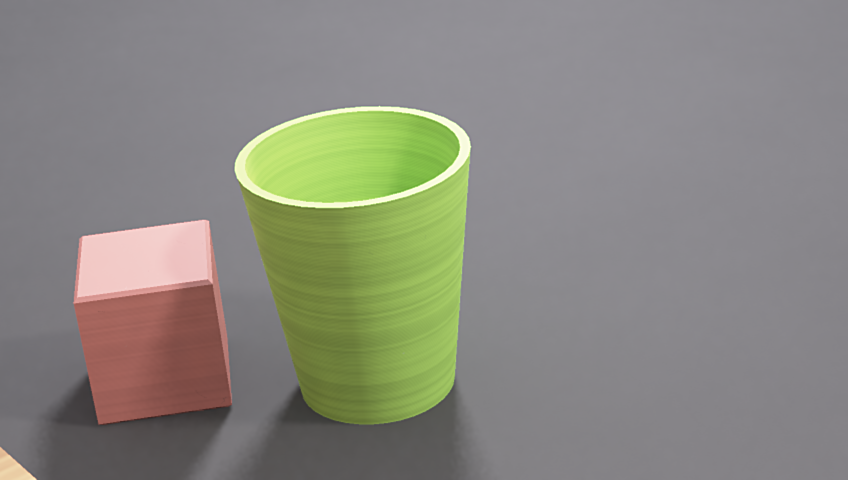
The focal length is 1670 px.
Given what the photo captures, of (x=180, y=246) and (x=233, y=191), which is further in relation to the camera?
(x=233, y=191)

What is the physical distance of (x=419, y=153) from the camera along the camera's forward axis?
53.5cm

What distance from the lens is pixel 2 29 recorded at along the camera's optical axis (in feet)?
2.893

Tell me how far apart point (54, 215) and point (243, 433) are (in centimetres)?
19.1

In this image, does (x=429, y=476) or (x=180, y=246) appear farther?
(x=180, y=246)

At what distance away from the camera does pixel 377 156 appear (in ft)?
1.778

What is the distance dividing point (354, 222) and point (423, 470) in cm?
7.9

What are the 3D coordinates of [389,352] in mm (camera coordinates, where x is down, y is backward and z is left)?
(34, -508, 10)

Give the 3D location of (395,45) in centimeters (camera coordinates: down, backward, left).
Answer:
(-9.5, -81.4, 1.4)

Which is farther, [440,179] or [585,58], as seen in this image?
[585,58]

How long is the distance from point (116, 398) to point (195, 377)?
2.6cm

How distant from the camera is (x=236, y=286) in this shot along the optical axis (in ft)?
2.004

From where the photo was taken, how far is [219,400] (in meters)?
0.537

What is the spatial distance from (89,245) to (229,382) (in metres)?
0.064

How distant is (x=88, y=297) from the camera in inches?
20.26

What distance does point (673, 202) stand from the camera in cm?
64.2

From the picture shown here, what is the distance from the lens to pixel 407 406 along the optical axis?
52.3cm
